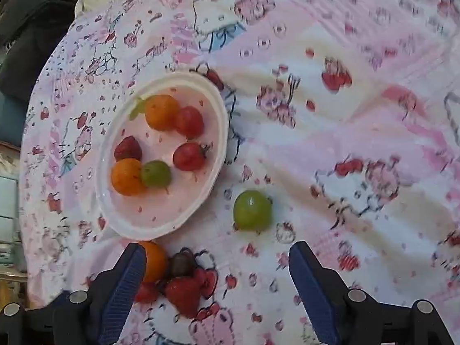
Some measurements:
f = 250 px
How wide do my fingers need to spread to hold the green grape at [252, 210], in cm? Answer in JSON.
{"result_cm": 3.1}
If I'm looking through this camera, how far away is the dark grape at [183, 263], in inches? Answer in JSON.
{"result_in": 8.9}
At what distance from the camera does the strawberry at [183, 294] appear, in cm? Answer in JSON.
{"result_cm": 20.4}
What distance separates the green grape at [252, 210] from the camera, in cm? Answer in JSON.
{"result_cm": 19.1}
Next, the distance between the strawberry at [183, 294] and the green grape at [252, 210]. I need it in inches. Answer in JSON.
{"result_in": 3.8}
